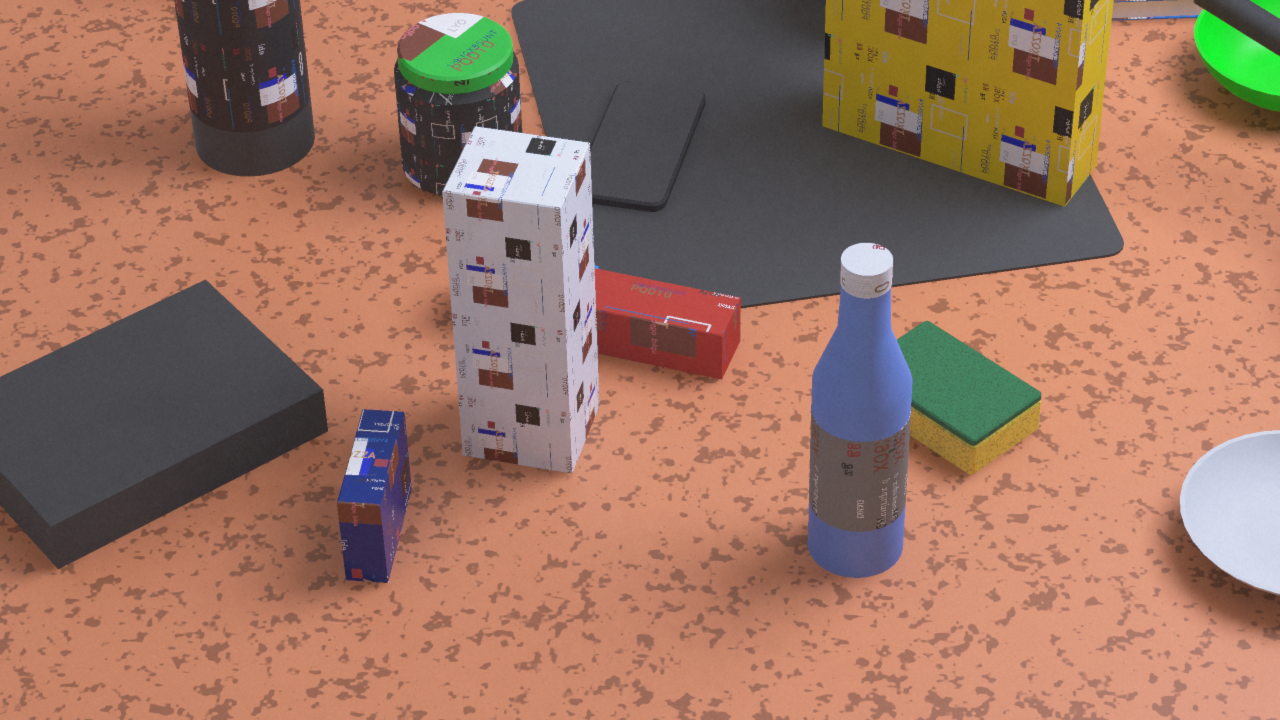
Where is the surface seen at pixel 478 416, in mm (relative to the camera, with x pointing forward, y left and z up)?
(1927, 104, -36)

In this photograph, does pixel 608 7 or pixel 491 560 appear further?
pixel 608 7

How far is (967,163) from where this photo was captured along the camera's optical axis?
2.158 meters

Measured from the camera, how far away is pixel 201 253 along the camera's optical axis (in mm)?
2117

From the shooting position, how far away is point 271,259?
6.923ft

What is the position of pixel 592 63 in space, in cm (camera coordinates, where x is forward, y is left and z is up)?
(227.7, 3.6, 22.5)

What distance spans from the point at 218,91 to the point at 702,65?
37.4 cm

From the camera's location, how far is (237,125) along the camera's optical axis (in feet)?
7.061

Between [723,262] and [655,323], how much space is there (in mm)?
122

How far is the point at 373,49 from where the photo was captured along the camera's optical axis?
2300mm

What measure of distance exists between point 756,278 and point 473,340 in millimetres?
274

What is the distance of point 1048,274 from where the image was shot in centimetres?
208.3

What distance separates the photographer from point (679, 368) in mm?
2011

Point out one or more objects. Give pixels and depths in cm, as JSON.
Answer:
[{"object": "phone", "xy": [643, 144], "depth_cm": 218.6}, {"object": "jar", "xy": [452, 91], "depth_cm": 209.3}]

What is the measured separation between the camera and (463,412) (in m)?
1.928

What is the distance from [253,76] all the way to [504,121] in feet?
0.592

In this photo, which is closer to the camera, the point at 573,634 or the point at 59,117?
the point at 573,634
